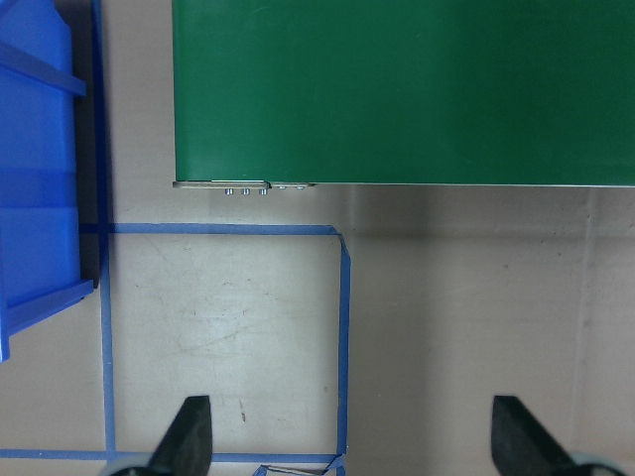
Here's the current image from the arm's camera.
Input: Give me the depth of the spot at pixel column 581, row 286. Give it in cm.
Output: Roughly 46.2 cm from the viewpoint.
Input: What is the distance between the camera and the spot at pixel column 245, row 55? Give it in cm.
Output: About 36.4 cm from the camera.
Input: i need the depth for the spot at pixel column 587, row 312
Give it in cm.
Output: Its depth is about 46.8 cm.
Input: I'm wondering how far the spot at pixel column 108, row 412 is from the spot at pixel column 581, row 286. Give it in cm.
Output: Close to 50.1 cm.
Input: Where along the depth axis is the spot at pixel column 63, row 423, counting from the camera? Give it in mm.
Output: I'd say 484 mm.
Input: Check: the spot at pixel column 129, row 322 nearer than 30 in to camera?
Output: yes
